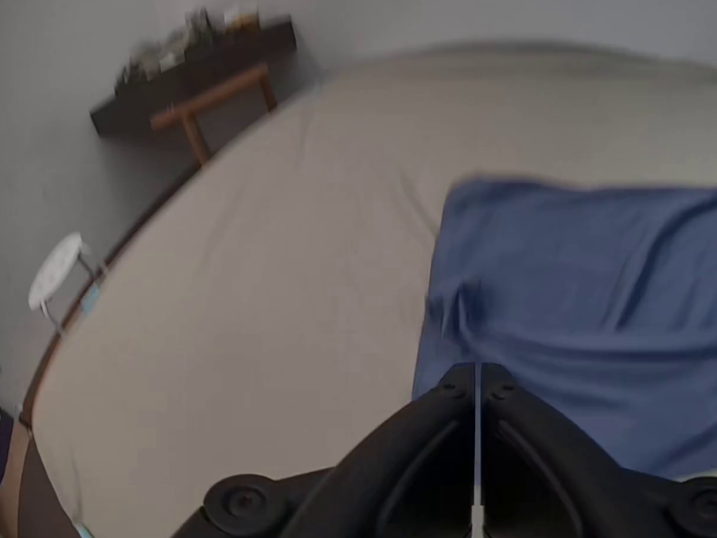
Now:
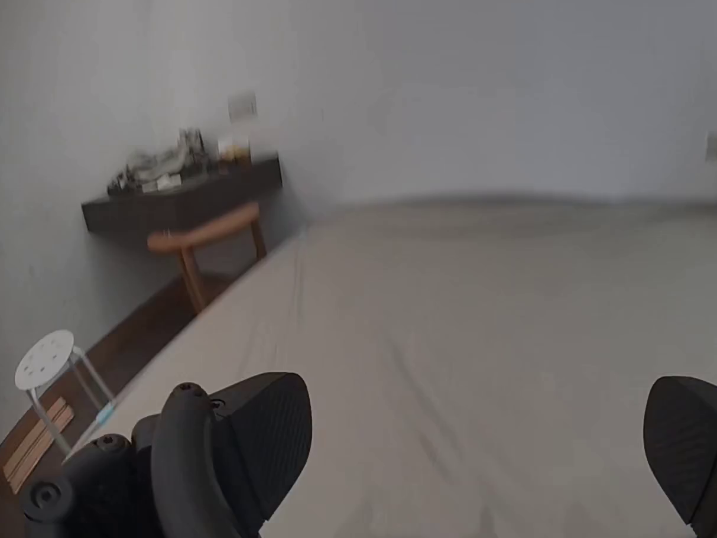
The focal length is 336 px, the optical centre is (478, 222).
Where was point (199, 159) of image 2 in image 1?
[205, 36]
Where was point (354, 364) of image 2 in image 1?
[352, 204]
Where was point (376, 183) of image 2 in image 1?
[398, 34]
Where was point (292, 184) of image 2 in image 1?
[306, 43]
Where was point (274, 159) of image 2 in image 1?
[286, 22]
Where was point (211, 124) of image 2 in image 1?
[217, 0]
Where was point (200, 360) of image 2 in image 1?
[186, 224]
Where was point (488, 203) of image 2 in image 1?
[523, 52]
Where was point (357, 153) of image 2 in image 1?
[375, 3]
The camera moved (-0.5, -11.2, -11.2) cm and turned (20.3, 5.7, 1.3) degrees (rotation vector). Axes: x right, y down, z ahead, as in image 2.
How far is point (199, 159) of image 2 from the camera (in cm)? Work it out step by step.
In image 1: (205, 36)
Lens distortion: too large to triangulate
Estimated depth ≈ 117.1 cm
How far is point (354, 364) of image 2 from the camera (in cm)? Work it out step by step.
In image 1: (352, 204)
Lens distortion: too large to triangulate
Estimated depth ≈ 52.3 cm
